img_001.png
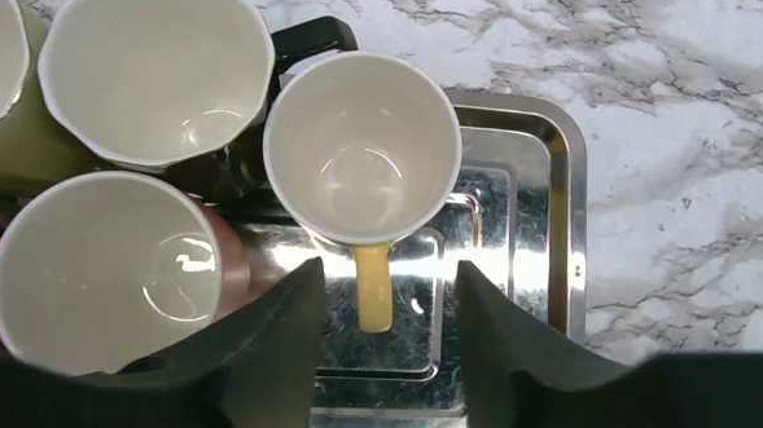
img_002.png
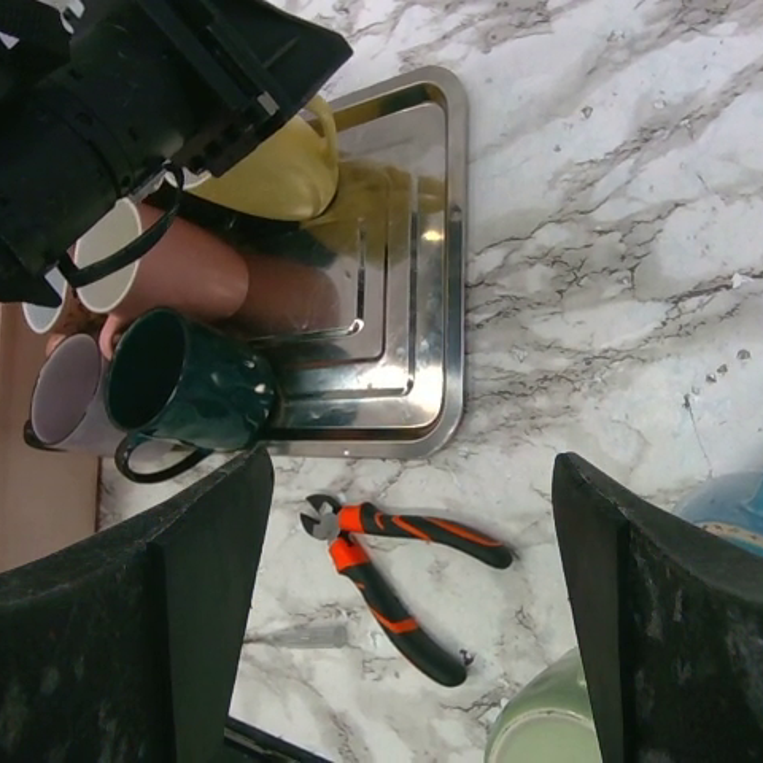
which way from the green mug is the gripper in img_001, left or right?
right

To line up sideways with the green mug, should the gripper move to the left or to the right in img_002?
left

